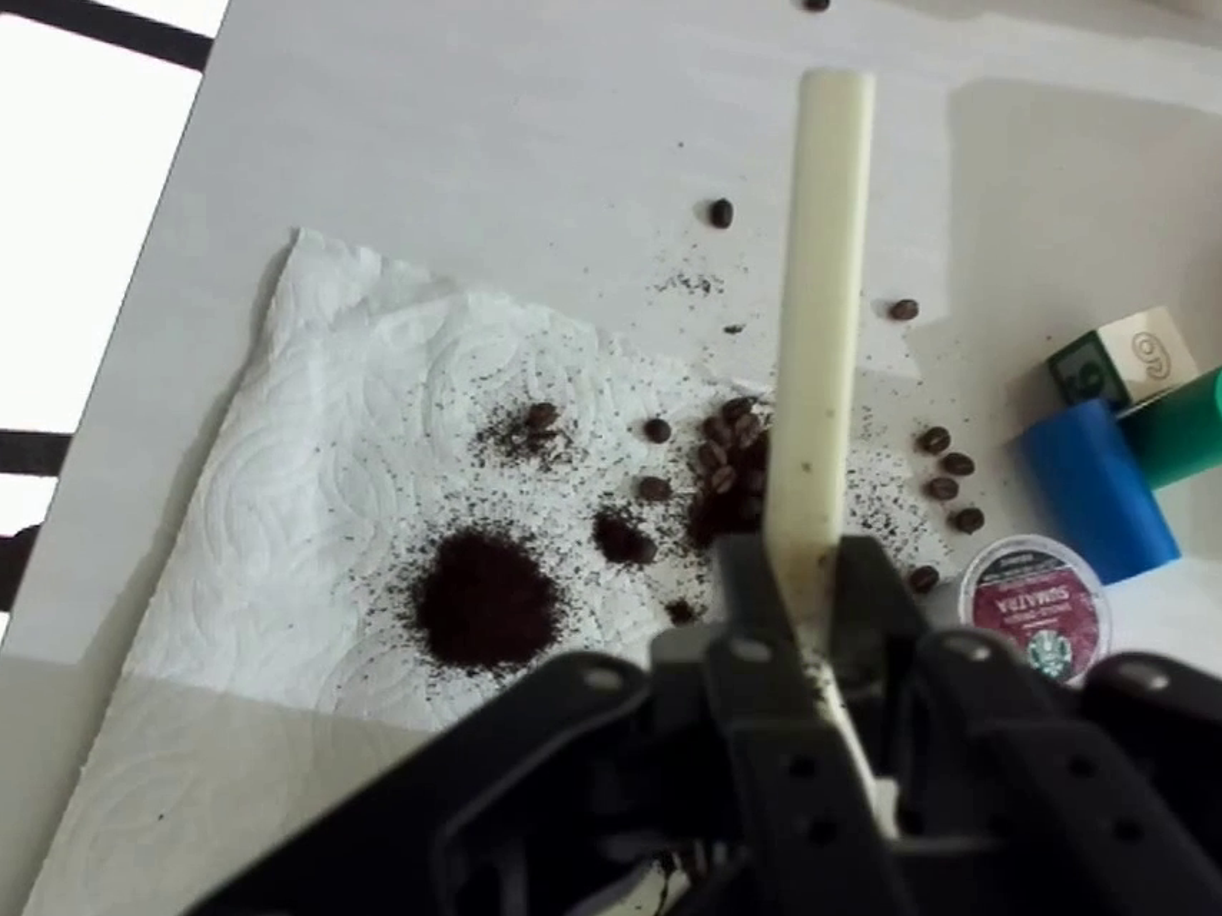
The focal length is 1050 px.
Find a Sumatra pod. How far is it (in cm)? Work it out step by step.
Pixel: (1038, 604)
Edges: (970, 559), (1105, 640)
Apparent size = √((1105 − 970)² + (640 − 559)²) = 157 px
True size ≈ 4.7 cm
Depth = focal length × true size / apparent size = 1050 × 4.7 / 157 = 31.4 cm
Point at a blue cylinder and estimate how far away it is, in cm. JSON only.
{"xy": [1098, 490], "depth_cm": 35.0}
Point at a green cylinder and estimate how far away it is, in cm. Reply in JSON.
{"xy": [1209, 421], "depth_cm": 32.8}
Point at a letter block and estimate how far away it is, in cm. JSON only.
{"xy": [1123, 361], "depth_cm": 35.7}
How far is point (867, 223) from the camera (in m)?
0.388
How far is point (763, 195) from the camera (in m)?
0.382
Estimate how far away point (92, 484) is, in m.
0.315
